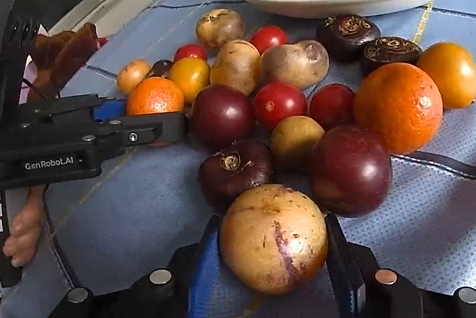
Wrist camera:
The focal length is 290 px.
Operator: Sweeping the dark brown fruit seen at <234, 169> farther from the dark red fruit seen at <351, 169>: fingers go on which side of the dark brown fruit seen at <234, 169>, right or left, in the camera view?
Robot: Right.
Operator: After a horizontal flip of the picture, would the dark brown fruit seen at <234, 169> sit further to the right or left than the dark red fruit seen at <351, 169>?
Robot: Right.
